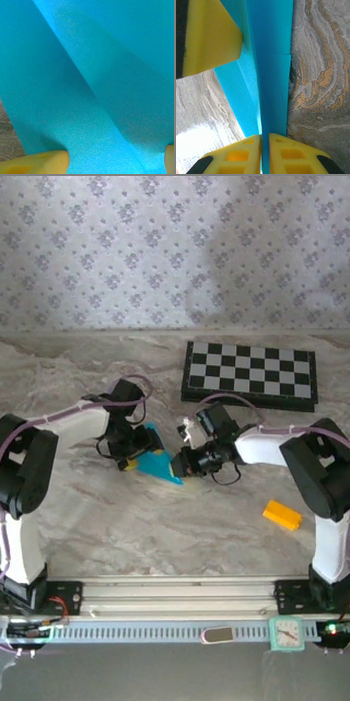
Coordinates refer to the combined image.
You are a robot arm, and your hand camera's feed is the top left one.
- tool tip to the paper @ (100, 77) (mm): 48
